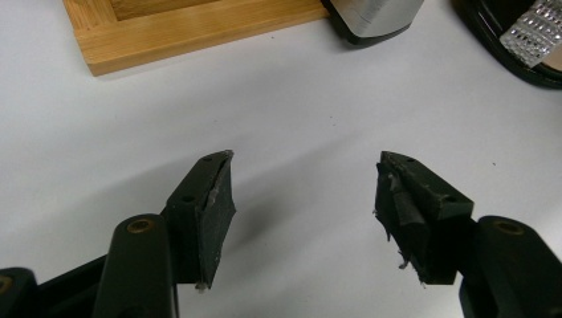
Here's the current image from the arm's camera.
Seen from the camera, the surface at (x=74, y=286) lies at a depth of 6cm.
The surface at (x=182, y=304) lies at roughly 12cm from the camera.
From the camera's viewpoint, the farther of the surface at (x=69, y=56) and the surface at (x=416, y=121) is the surface at (x=416, y=121).
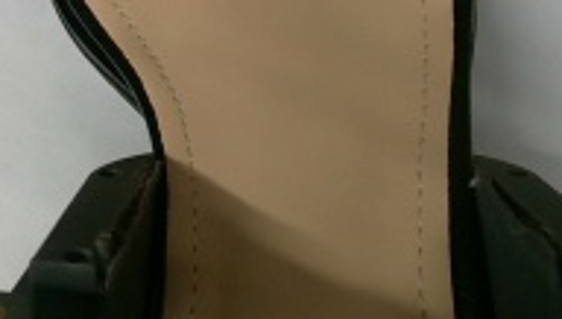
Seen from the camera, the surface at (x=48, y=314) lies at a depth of 7cm.
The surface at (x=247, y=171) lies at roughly 9cm from the camera.
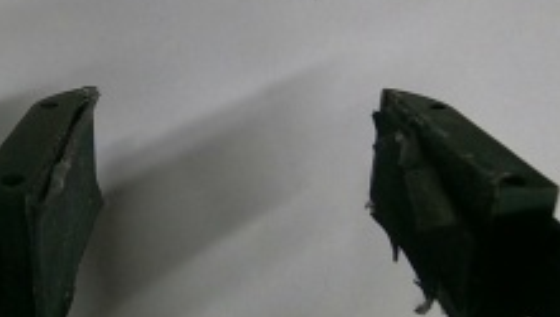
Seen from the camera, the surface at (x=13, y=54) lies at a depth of 11cm.
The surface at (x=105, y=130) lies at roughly 12cm from the camera.
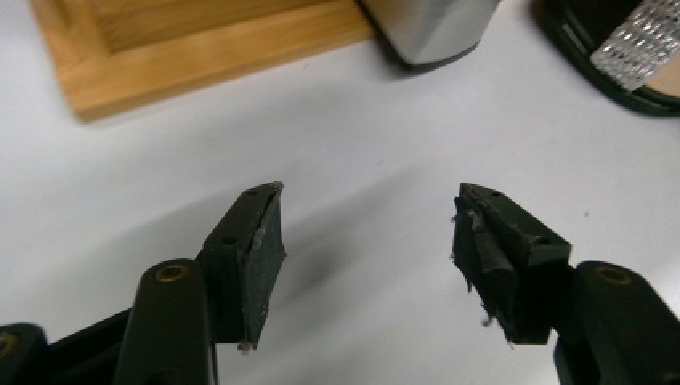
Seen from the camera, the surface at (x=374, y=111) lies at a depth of 17cm.
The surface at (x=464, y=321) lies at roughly 15cm from the camera.
